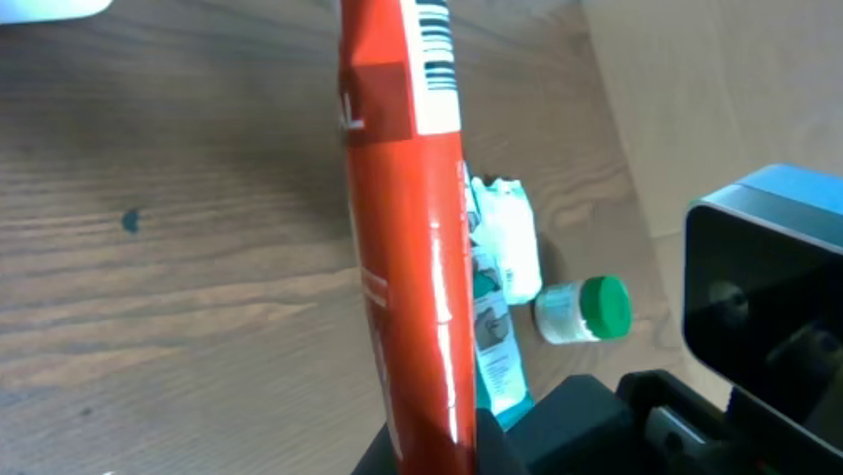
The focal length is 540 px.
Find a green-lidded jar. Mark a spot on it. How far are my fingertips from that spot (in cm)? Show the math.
Where the fingertips would meet: pixel (426, 439), depth ≈ 9.5 cm
Green-lidded jar: pixel (582, 307), depth ≈ 55.6 cm
Ahead = object depth - fingertip depth = 55.6 - 9.5 = 46.1 cm
Right of the fingertips ≈ 15.5 cm
Down from the fingertips ≈ 2.8 cm
Distance = sqrt(ahead^2 + right^2 + down^2) = sqrt(46.1^2 + 15.5^2 + 2.8^2) = 48.7 cm
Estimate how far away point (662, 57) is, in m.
0.81
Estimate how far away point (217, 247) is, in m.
0.36
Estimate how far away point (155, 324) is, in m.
0.33
